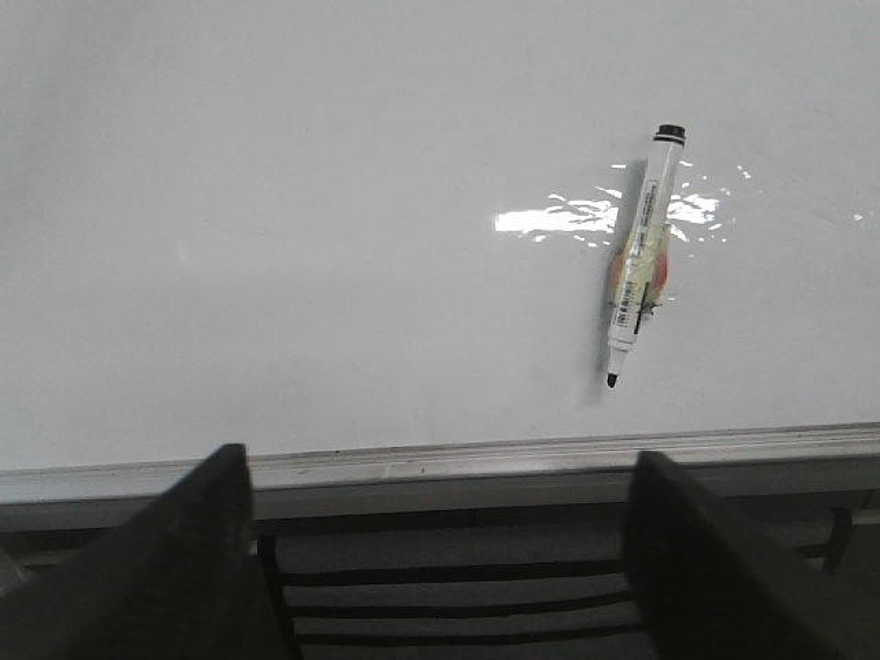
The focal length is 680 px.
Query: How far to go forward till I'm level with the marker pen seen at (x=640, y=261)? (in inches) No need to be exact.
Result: 9 in or so.
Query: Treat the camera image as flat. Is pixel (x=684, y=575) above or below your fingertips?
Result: Pixel (x=684, y=575) appears below the fingertips in the camera image.
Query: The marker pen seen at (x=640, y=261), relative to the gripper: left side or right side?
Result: That's right.
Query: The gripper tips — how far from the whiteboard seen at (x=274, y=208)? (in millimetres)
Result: approx 287 mm
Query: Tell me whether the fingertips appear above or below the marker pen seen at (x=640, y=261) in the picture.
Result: The fingertips appear below the marker pen seen at (x=640, y=261) in the picture.
